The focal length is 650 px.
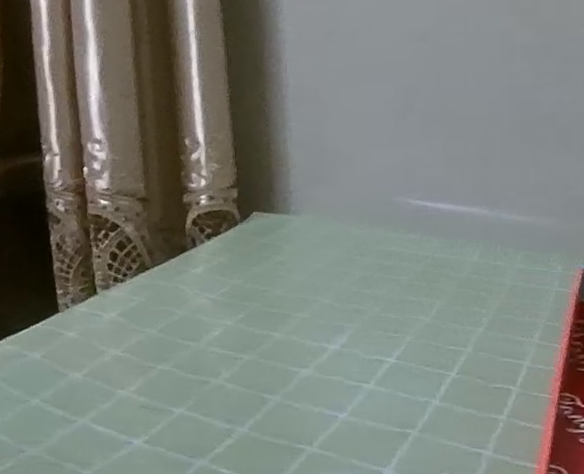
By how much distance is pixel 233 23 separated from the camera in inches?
28.24

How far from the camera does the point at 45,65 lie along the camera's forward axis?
0.637 m

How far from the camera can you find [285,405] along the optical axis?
31.7cm

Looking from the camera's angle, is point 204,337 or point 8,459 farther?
point 204,337

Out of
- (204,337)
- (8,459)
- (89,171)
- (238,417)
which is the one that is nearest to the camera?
(8,459)

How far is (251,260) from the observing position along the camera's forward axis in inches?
21.30

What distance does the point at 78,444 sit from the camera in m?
0.279

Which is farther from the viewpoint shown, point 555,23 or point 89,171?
point 89,171

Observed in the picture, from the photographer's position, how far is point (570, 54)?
55.3 cm

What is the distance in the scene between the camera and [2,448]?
0.895ft

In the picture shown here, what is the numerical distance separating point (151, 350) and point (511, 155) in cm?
40.3

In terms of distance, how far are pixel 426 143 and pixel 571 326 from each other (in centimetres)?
39.8

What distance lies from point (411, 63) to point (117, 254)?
0.361 meters

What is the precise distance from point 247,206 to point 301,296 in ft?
1.064

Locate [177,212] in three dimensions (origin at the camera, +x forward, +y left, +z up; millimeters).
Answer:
(735, 129, 28)

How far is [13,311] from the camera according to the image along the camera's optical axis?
76.1 cm

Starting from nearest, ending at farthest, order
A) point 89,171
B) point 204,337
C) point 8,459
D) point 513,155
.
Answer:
point 8,459
point 204,337
point 513,155
point 89,171

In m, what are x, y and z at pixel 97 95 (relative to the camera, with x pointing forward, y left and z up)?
(0.633, 0.193, 0.148)

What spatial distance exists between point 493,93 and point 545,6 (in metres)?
0.101

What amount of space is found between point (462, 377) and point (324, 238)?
275mm

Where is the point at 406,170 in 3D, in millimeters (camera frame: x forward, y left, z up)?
(665, -119, 69)

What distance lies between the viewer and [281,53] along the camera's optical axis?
70.4 cm
